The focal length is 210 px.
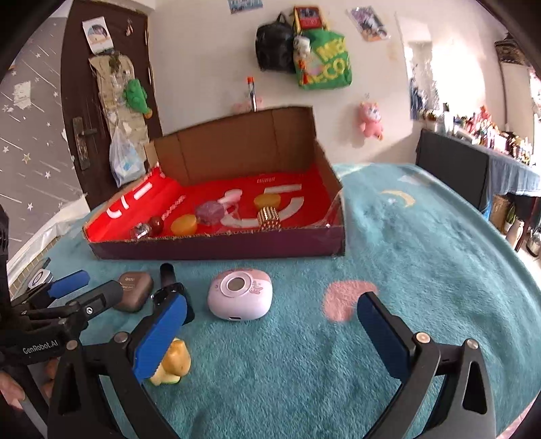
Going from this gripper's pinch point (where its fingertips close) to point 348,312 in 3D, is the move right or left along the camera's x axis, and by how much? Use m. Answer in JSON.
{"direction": "right", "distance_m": 0.057}

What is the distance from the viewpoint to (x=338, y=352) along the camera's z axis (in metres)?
0.116

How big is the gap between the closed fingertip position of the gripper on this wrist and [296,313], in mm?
37

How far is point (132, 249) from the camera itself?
8.44 inches

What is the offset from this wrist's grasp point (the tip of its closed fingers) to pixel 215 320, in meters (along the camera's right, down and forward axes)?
(-0.046, 0.033, 0.023)

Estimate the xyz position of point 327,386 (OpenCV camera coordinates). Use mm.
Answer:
(34, 92, 97)

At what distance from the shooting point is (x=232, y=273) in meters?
0.164

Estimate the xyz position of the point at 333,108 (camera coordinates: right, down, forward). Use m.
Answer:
(0.389, -0.785, 1.073)

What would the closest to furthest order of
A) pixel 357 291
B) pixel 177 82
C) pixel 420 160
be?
pixel 357 291 → pixel 177 82 → pixel 420 160

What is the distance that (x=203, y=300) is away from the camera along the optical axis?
0.171 m

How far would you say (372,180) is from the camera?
0.348 m

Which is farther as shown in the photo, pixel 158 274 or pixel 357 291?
pixel 158 274

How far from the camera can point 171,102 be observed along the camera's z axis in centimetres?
109.9

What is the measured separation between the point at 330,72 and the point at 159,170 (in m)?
1.023

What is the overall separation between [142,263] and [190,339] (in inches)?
5.67

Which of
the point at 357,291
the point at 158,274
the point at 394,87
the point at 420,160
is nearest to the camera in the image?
the point at 357,291

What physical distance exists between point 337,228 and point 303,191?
17.6 cm

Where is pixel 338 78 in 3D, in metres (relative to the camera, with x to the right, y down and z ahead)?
(0.370, -0.860, 0.858)

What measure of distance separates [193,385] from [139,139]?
1.285 metres

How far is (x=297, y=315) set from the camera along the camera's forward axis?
0.486 feet

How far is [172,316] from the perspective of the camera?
89 millimetres

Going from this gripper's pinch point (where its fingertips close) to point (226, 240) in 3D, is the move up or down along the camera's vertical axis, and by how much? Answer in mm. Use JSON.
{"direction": "up", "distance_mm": 31}

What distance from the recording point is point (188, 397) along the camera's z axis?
3.83 inches

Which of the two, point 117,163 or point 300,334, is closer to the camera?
point 300,334

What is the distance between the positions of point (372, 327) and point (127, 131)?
1.281 metres

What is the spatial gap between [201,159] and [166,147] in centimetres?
9.4

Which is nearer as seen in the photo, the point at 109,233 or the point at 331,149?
the point at 109,233
